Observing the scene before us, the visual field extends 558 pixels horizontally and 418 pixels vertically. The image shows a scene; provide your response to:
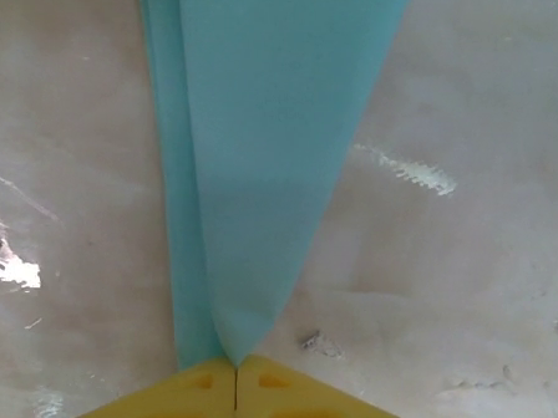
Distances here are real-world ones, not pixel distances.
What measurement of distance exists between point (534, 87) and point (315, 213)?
0.05 meters

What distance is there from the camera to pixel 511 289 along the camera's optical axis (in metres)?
0.11

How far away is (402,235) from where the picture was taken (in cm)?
10.1

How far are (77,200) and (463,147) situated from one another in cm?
7.5

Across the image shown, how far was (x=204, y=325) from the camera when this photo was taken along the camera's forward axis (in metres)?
0.10

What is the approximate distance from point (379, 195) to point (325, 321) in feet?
0.09

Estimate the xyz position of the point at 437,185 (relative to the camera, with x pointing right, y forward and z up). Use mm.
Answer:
(31, 100, 5)

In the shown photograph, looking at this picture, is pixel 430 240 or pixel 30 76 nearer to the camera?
pixel 30 76

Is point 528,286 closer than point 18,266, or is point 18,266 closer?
point 18,266

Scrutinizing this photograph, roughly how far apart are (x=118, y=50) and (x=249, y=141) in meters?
0.03

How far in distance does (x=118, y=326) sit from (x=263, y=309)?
0.03 metres

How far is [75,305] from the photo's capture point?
9.1 centimetres

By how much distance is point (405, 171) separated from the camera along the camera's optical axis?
0.10 meters

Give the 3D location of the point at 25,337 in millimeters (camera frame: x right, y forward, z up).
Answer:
(-49, 91, -25)

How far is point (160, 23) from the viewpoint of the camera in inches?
3.18

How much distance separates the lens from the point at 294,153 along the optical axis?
86 millimetres

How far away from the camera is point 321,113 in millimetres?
85

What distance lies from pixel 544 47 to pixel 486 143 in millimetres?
21

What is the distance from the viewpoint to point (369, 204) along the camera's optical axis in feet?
0.32

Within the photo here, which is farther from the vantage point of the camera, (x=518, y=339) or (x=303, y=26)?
(x=518, y=339)

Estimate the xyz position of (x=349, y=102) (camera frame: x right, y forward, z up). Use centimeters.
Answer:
(1.2, 8.6, 1.9)
